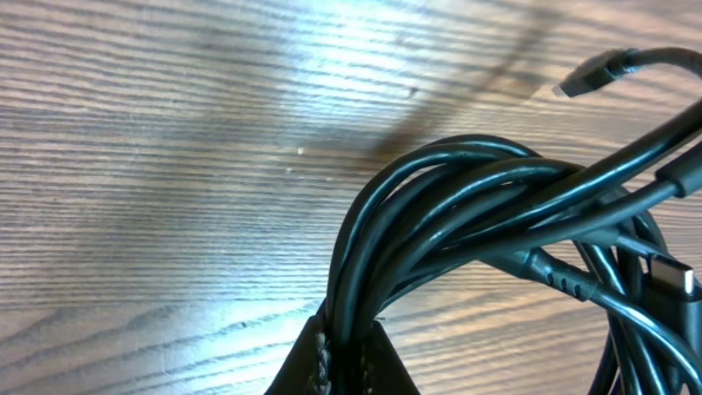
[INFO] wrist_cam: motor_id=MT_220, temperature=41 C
Please determine how far apart the surface at (276, 301) and the counter at (152, 166) are. Approximately 0.089 meters.
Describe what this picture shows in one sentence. A bundle of black cable with connectors at its ends is seen close up above a wood-grain surface.
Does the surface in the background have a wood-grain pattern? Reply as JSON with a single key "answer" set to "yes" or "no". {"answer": "yes"}
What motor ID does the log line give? The motor ID in the log line is MT_220.
The surface at (449, 173) is how far from the surface at (32, 284)? The distance is about 0.192 meters.
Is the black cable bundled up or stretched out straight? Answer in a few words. Bundled up in loops
